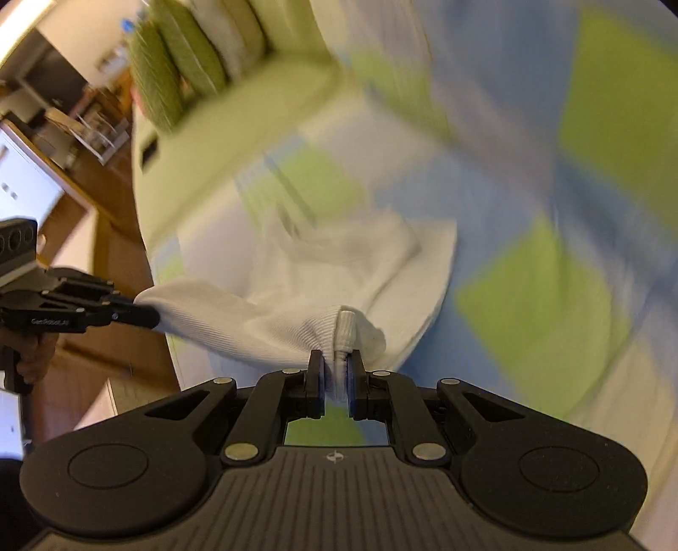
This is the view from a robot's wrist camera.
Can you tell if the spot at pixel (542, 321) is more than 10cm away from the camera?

Yes.

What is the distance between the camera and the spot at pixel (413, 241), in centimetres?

32.2cm.

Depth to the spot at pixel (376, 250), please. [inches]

13.2in.

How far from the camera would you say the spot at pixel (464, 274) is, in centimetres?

29.5cm.

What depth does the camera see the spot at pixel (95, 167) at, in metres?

2.326m.

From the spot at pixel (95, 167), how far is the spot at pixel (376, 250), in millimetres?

3423mm.

